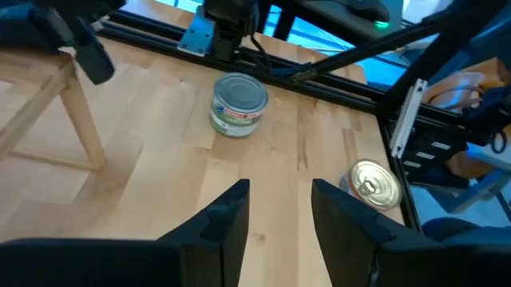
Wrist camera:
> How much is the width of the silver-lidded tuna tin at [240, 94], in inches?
3 in
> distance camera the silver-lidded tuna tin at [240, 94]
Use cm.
38 cm
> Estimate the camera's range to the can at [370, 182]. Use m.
0.38 m
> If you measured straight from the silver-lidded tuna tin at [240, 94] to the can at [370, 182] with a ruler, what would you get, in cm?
23 cm
